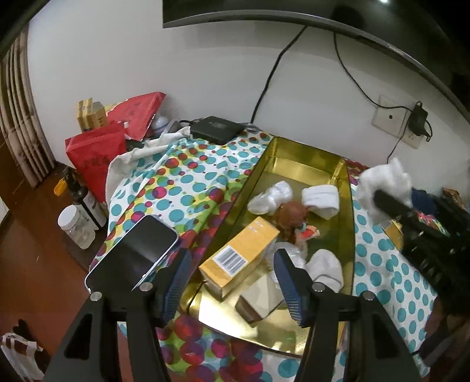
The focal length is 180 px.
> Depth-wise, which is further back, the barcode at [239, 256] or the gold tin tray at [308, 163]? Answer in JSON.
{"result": "gold tin tray"}
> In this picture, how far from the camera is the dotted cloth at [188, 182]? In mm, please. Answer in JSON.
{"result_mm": 305}
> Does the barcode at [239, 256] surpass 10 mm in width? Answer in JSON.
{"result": true}
